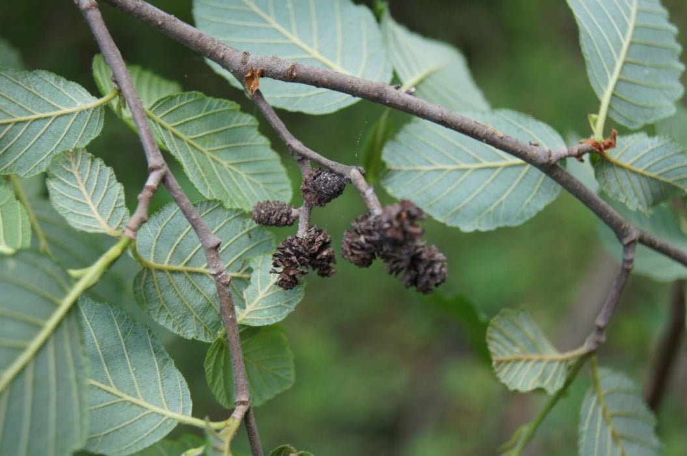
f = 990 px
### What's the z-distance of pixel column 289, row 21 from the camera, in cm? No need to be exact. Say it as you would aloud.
thirty-two centimetres

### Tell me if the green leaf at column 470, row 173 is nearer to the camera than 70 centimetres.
yep

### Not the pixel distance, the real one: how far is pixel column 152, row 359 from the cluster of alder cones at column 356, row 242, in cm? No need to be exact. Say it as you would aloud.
six centimetres

